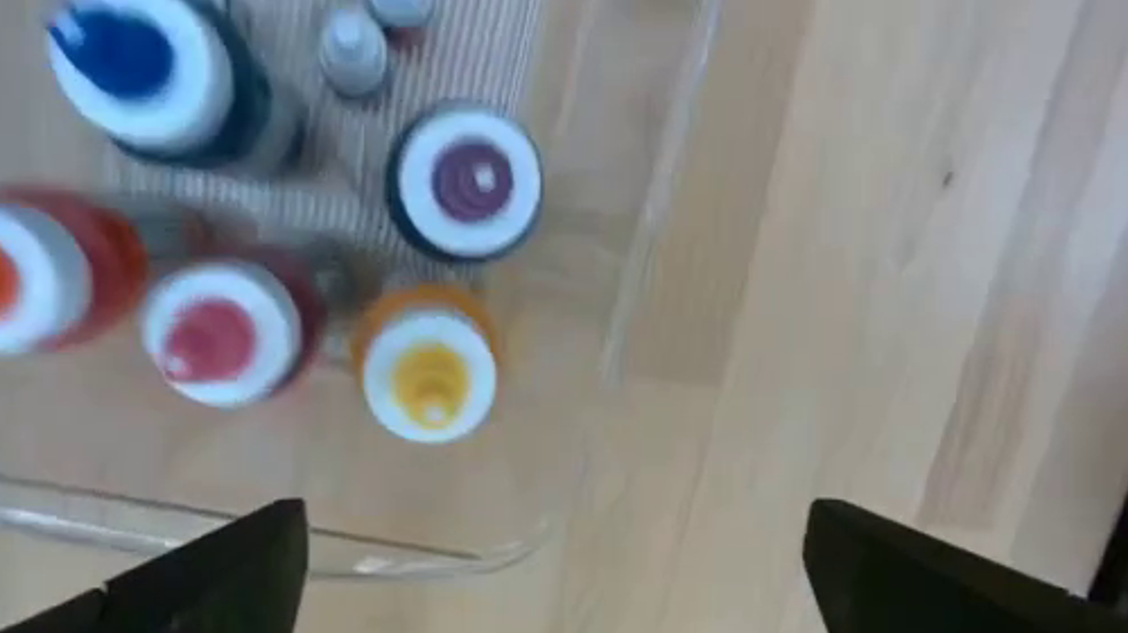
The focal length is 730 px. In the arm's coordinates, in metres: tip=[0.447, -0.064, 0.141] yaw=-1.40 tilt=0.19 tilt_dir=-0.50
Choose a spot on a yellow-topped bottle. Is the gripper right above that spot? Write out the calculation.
Yellow-topped bottle: at (428, 376)
Spot straight below the gripper: (480, 380)
Gap right in the image ≈ -0.018 m
Gap up in the image ≈ 0.013 m
Image right, in the arm's axes = (cos(yaw), sin(yaw)) = (cos(-1.40), sin(-1.40)) = (0.170, -0.985)
Image up, in the arm's axes = (-sin(yaw), cos(yaw)) = (0.985, 0.170)
Move = gap right · image right + gap up · image up = -0.018 · (0.170, -0.985) + 0.013 · (0.985, 0.170) = (0.010, 0.020) m
New position = tip + move = (0.447, -0.064) + (0.010, 0.020) = (0.457, -0.044) m
Distance to move = √(0.010² + 0.020²) = 0.022 m
Lined up (within 0.02 m)? 0.022 ≥ 0.02, so no
